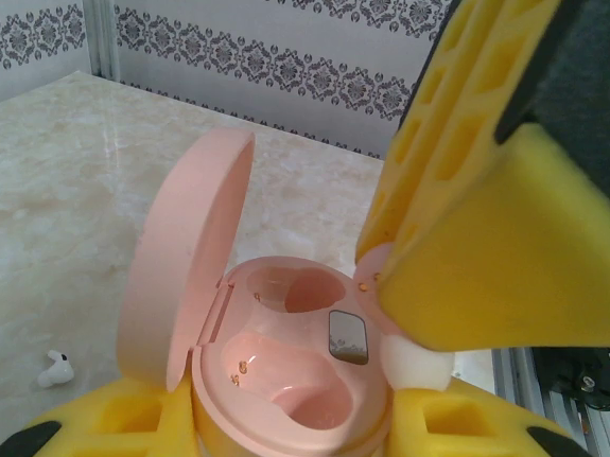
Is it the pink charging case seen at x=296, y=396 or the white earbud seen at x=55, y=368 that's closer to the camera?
The pink charging case.
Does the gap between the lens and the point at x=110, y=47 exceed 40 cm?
Yes.
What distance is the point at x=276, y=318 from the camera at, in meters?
0.090 m.
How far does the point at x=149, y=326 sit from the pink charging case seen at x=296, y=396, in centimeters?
3.3 cm.
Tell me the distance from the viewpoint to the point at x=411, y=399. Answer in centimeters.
7.0 cm.
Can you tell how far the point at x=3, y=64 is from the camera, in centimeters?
59.3 cm.
